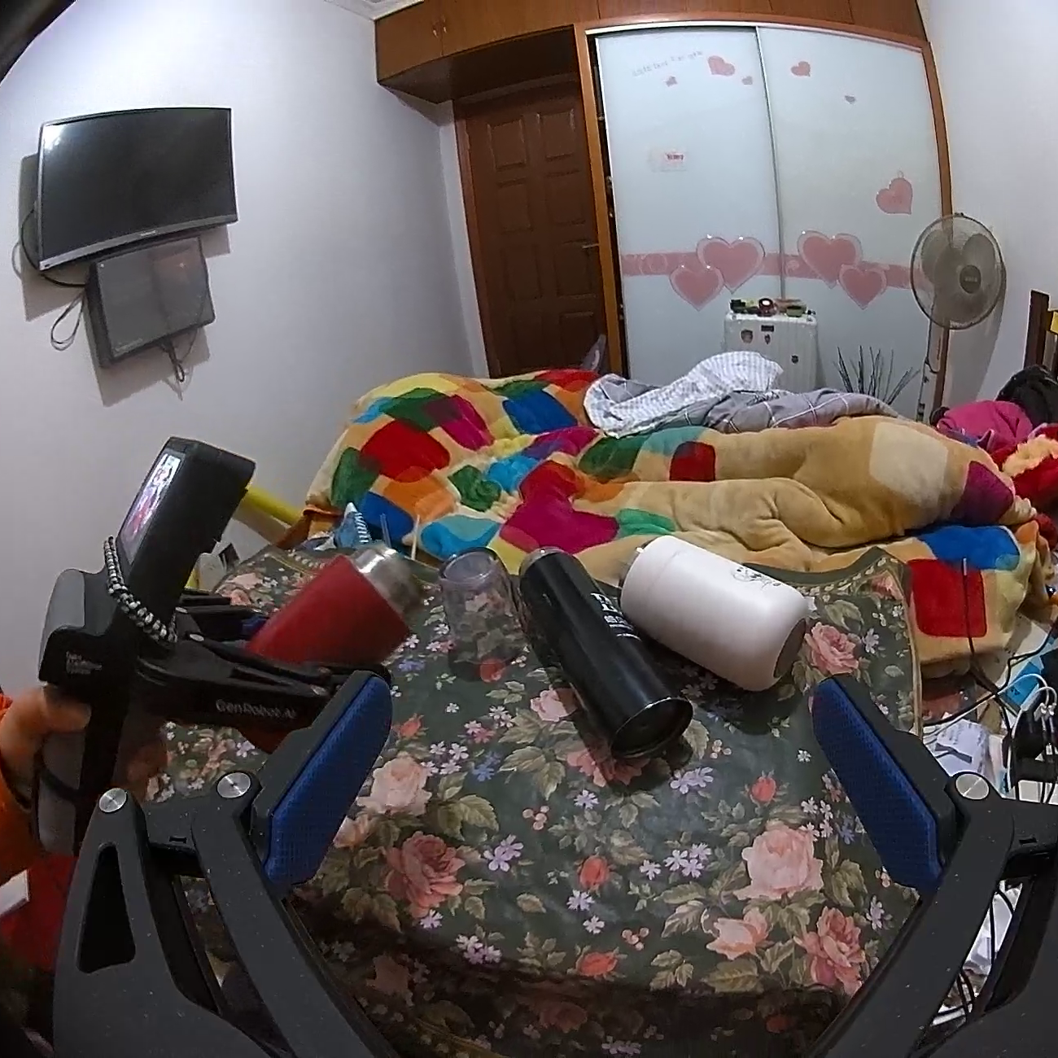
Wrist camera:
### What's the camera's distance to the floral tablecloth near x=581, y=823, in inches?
11.8in

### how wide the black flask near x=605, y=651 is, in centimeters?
6.2cm

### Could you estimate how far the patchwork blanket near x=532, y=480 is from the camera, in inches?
33.7in

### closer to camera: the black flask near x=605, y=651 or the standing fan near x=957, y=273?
the black flask

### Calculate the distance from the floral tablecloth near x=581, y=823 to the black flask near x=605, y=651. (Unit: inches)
4.8in

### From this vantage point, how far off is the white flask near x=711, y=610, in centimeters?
35.3cm

